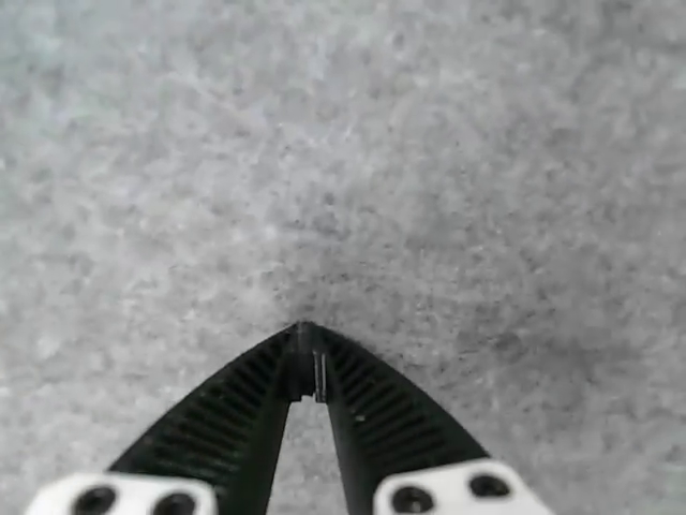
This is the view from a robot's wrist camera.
> Work out how far the spot at (324, 435) is from the camera's viewpoint.
approximately 5.0 inches
> Work out how far the spot at (26, 59) is from the camera's viewpoint.
approximately 4.0 inches
> Work out how far the spot at (298, 320) is from the camera's viewpoint.
approximately 4.6 inches
